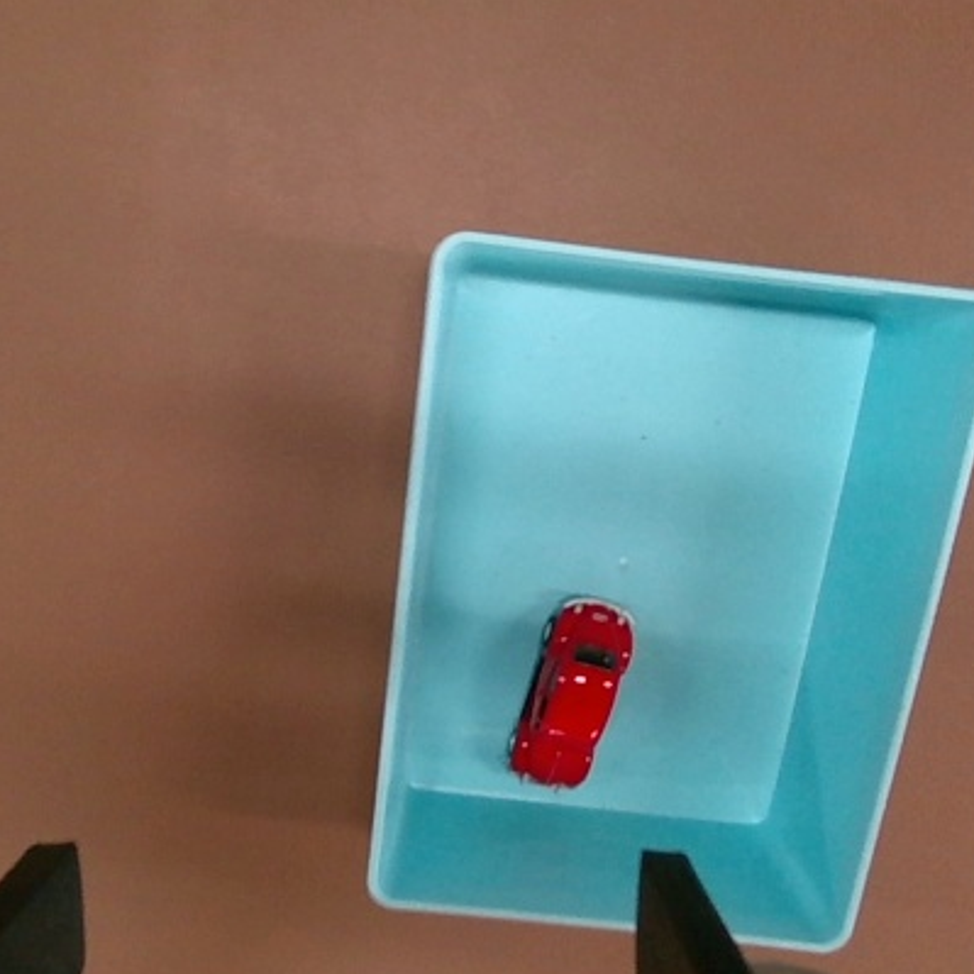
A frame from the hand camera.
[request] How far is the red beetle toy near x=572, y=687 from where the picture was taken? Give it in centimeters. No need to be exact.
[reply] 48
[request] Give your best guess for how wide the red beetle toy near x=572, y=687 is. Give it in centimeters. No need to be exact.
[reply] 4
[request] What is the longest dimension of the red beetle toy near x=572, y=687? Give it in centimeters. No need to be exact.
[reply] 10
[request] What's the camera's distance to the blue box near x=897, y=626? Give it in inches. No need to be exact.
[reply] 17
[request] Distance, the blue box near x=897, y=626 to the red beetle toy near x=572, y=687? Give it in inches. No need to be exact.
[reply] 6
